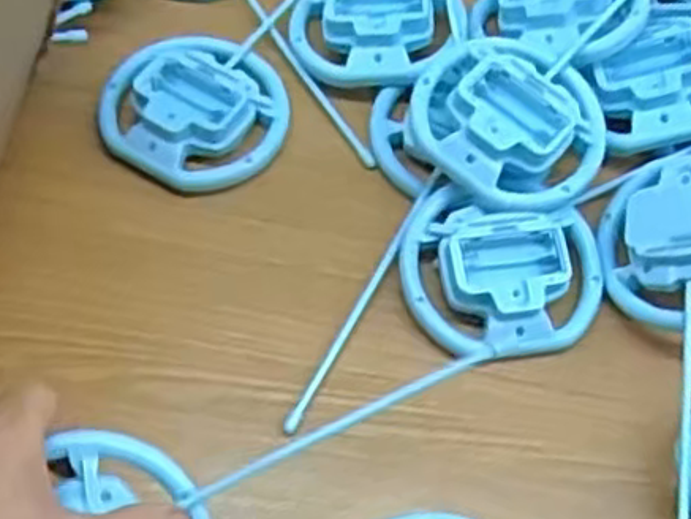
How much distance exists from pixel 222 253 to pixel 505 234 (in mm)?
155

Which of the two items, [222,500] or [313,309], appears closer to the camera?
[222,500]

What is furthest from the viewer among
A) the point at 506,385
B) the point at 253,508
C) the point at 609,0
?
the point at 609,0

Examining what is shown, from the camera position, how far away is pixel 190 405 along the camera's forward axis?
1.653 feet

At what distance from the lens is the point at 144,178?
571 mm

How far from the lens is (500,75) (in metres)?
0.542

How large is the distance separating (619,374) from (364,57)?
229mm

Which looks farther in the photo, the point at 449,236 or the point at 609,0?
the point at 609,0

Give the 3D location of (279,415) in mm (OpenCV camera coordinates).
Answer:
(-33, 77, 501)

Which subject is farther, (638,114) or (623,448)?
(638,114)

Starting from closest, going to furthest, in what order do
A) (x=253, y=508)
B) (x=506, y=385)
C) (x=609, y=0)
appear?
1. (x=253, y=508)
2. (x=506, y=385)
3. (x=609, y=0)

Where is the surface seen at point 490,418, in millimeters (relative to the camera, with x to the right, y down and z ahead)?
(73, 80, 510)

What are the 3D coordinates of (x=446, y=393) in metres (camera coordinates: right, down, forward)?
(0.051, 0.068, 0.511)

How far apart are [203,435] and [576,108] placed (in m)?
0.260

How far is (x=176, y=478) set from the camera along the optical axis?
42.7cm

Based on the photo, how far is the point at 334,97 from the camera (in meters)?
0.605

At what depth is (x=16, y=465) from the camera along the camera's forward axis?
0.369m

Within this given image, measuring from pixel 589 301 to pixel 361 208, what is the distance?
0.443 ft

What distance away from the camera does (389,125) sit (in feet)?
1.915

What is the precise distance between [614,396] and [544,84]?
6.65 inches

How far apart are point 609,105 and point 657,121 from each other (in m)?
0.028

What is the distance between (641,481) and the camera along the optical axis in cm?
50.1

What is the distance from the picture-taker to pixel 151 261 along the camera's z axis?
1.803 feet
